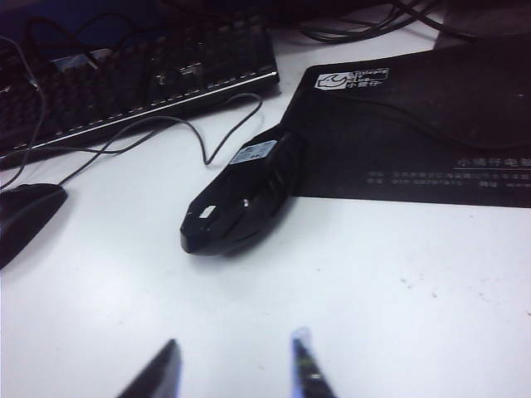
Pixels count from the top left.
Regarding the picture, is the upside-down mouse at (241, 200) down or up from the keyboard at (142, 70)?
down
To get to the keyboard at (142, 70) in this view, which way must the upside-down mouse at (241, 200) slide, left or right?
left
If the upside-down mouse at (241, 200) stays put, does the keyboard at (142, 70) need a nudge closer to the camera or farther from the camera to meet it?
closer
